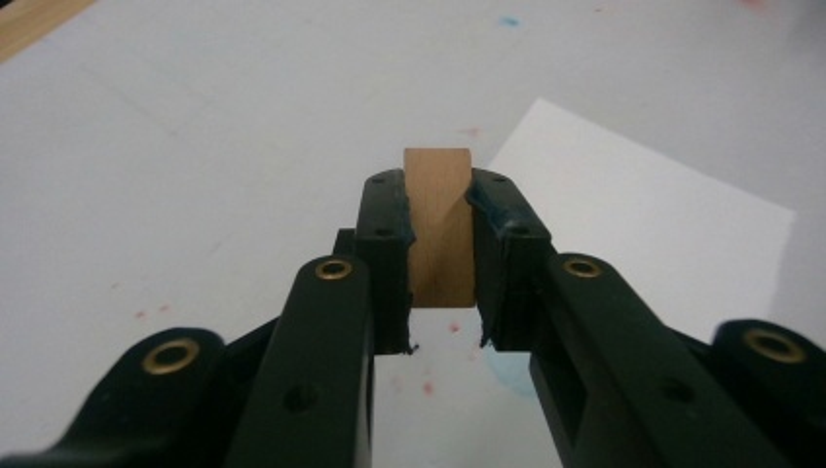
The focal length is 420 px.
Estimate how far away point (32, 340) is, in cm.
20.7
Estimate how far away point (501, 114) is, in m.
0.250
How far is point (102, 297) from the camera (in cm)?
21.5
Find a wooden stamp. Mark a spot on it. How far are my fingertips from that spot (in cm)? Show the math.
Where the fingertips would meet: at (431, 216), depth ≈ 10.8 cm
Wooden stamp: at (439, 223), depth ≈ 10.6 cm
Forward = object depth − fingertip depth = 10.6 − 10.8 = -0.2 cm
Right of the fingertips ≈ 0.2 cm
Down from the fingertips ≈ 0.2 cm
Straight-line distance = √(forward² + right² + down²) = √((-0.2)² + 0.2² + 0.2²) = 0.3 cm
